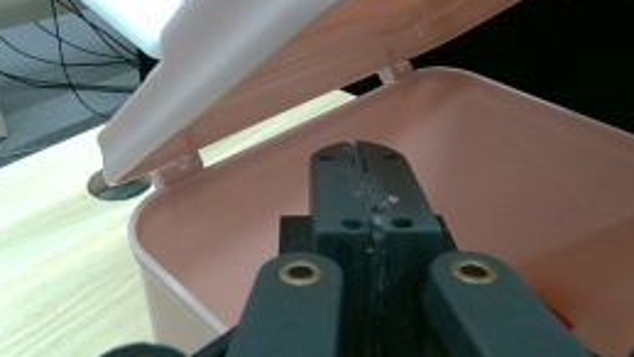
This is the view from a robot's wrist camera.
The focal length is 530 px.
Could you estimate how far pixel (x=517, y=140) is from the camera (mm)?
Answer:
301mm
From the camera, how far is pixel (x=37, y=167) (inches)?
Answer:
16.5in
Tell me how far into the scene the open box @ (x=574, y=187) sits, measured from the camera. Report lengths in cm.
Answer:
28.9cm
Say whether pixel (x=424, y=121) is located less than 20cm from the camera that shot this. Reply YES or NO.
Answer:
NO
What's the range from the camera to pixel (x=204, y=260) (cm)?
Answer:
22.8cm
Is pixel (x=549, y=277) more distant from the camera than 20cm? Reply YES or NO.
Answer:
YES
